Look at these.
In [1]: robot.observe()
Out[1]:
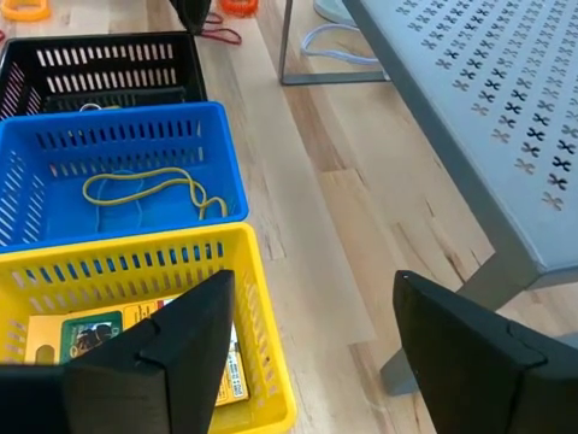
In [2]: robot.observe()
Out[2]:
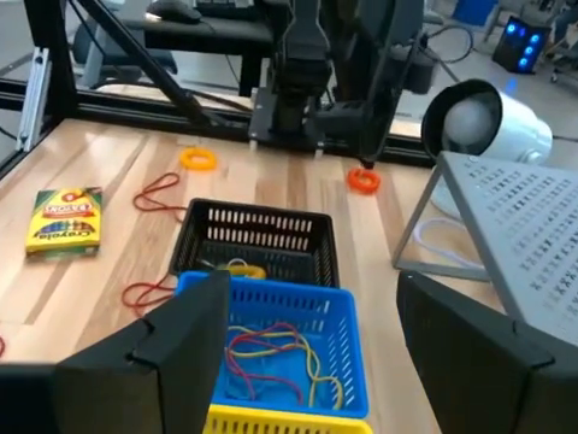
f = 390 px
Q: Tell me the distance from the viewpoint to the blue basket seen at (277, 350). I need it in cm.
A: roughly 35.0 cm
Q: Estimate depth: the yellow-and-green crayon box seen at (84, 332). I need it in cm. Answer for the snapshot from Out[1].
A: roughly 22.2 cm
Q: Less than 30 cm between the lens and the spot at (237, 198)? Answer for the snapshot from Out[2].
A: nope
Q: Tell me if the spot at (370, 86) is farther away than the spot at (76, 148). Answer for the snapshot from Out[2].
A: nope
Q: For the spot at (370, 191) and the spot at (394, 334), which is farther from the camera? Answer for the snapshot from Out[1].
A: the spot at (370, 191)
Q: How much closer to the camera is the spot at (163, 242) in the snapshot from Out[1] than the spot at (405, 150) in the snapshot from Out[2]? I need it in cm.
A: 45.8 cm
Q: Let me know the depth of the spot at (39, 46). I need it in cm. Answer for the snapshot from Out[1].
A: roughly 32.4 cm
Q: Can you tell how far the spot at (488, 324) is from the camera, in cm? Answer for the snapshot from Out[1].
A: roughly 7.2 cm
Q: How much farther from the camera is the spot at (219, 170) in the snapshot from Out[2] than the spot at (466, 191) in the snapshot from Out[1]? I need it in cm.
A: 42.6 cm
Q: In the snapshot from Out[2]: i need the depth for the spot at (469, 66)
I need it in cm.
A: roughly 408.8 cm
